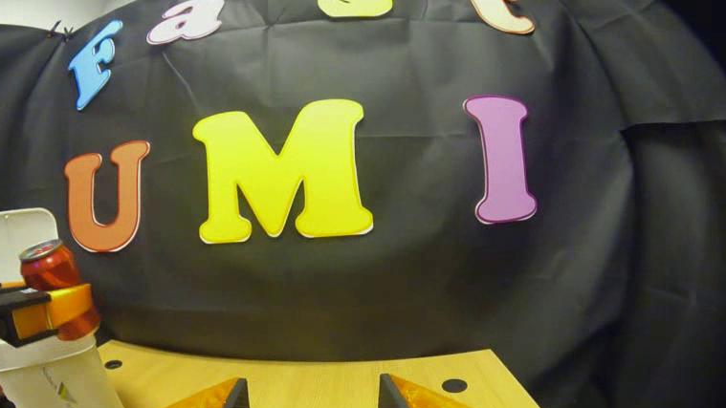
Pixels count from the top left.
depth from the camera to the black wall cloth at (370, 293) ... 632 mm
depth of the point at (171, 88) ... 613 mm
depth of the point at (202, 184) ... 601 mm
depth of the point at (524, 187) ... 632 mm
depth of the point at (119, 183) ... 584 mm
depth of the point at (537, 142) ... 635 mm
